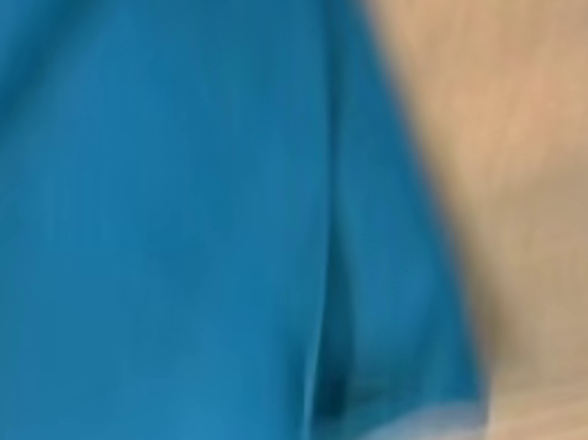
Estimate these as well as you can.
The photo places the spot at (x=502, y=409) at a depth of 320 millimetres.
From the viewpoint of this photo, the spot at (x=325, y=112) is 300 millimetres away.
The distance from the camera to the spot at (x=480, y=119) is 289 millimetres.
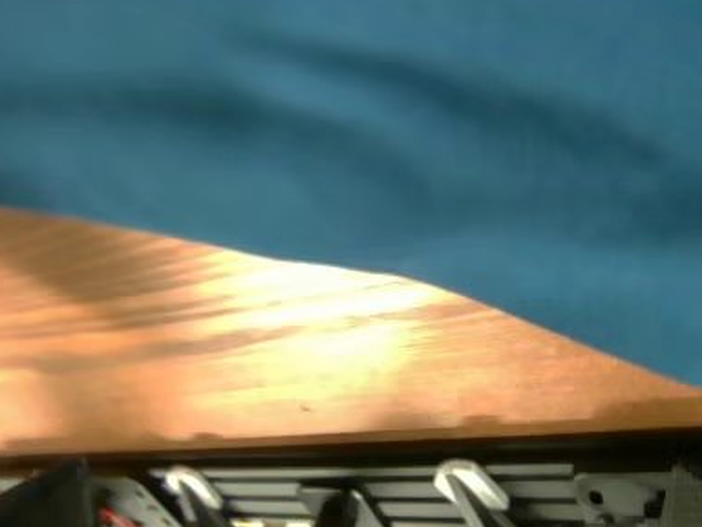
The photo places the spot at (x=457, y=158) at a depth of 216 millimetres.
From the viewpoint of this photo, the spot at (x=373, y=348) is 299 millimetres away.
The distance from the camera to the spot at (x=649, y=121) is 188 millimetres.
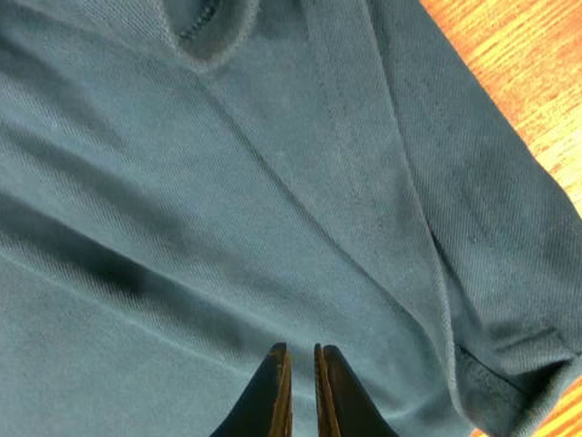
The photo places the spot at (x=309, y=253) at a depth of 166 millimetres.
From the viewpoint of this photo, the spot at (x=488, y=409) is 156 millimetres away.
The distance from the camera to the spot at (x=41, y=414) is 196 millimetres.
